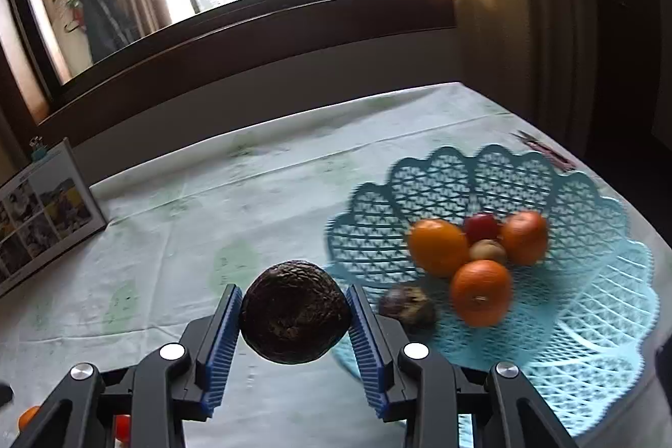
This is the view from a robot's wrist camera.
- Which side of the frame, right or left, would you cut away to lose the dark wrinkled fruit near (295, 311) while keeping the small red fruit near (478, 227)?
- Left
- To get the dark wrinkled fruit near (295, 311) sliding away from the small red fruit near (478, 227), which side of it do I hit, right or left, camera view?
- Right
